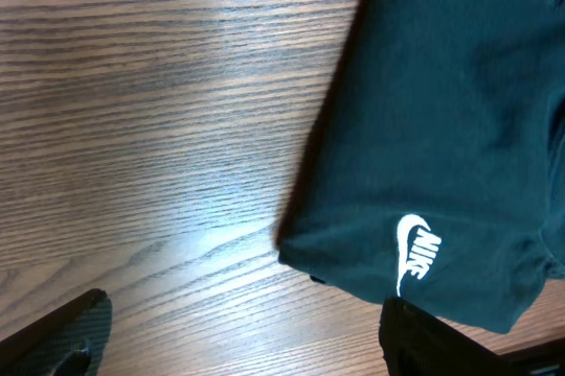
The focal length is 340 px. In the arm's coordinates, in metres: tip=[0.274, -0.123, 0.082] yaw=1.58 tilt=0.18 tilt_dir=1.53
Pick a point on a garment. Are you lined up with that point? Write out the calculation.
Garment: pixel (448, 165)
Where the gripper would land: (214, 173)
Error right in the image ≈ 0.118 m
Error up in the image ≈ 0.007 m
Image right, in the arm's axes = (cos(yaw), sin(yaw)) = (cos(1.58), sin(1.58)) = (-0.009, 1.000)
Image up, in the arm's axes = (-sin(yaw), cos(yaw)) = (-1.000, -0.009)
Move = error right × image right + error up × image up = 0.118 × (-0.009, 1.000) + 0.007 × (-1.000, -0.009) = (-0.008, 0.118) m
Goal = tip + move = (0.274, -0.123) + (-0.008, 0.118) = (0.266, -0.005) m
Distance to move = √((-0.008)² + 0.118²) = 0.118 m
Lined up (within 0.02 m)? 0.118 ≥ 0.02, so no
